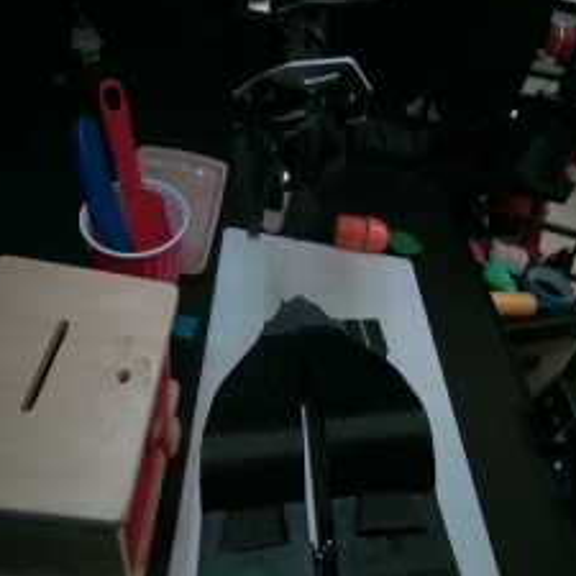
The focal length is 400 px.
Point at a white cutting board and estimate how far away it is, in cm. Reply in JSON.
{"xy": [264, 272], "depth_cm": 61.0}
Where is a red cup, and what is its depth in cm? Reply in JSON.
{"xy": [165, 262], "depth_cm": 43.4}
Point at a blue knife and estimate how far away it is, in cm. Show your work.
Position in the image: (106, 213)
Edge pixels: (82, 191), (109, 183)
Size in the image = √((109 - 82)² + (191 - 183)²) = 28 px
Physical size ≈ 3.0 cm
Distance = focal length · physical size / size in the image = 400 · 3.0 / 28 = 42.9 cm
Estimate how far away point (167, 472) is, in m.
0.403
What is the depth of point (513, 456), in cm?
46.7
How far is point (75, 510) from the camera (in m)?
0.253
